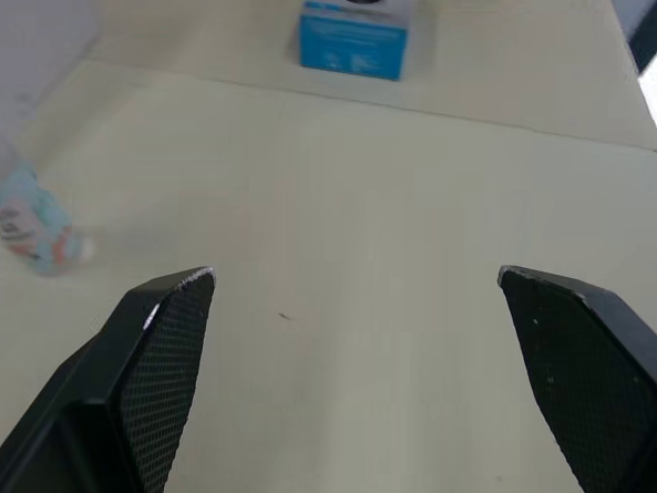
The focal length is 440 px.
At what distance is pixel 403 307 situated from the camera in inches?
9.46

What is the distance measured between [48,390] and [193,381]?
0.030 metres

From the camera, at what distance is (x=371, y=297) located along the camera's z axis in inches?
9.56

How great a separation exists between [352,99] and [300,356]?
0.205 meters

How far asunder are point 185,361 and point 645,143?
1.235 ft

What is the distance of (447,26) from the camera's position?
39.6cm

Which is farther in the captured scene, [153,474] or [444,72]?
[444,72]

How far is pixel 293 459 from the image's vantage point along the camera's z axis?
0.193 m

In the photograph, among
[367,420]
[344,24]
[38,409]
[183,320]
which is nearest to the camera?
[38,409]

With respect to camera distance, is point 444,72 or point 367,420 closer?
point 367,420

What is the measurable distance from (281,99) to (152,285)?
10.81 inches

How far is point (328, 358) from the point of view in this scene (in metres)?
0.222

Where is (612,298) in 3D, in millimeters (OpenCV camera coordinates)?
(49, 9, 75)

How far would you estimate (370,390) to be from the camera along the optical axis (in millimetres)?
215

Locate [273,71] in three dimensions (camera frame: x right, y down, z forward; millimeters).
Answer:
(-44, -140, 346)

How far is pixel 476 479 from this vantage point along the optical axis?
18.7 cm

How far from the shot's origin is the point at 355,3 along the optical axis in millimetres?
322

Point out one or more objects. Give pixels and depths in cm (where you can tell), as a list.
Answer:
- blue box [356, 33]: 32.1 cm
- small clear bottle [17, 216]
- bare cream table [331, 201]
